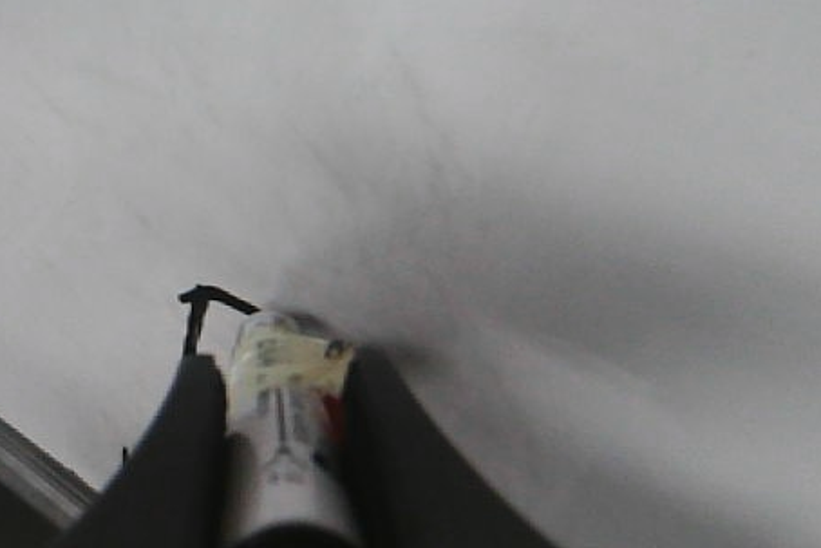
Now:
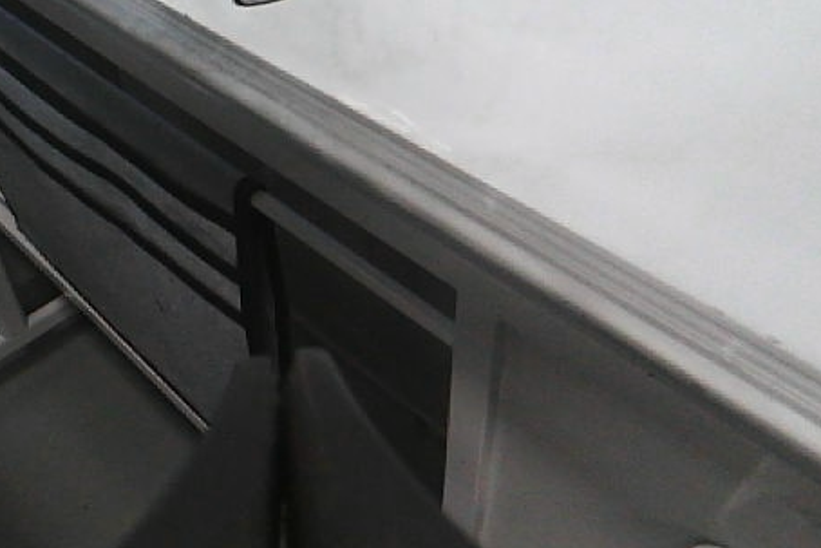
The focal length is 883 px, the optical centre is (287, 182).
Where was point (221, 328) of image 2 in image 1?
hidden
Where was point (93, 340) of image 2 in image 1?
hidden
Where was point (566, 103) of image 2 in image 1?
out of view
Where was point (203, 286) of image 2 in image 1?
hidden
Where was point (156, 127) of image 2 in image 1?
hidden
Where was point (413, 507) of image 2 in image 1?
on the gripper
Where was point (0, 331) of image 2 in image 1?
out of view
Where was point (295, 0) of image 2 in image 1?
hidden
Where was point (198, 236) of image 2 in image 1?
hidden
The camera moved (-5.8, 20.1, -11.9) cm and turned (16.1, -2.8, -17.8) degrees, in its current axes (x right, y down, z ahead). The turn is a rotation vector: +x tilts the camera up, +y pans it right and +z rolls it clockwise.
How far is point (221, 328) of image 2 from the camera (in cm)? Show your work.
Match in image 1: hidden, so can't triangulate
Depth by eye ≈ 58.6 cm
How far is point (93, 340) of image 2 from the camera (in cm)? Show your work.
Match in image 1: hidden, so can't triangulate
Depth by eye ≈ 144.7 cm
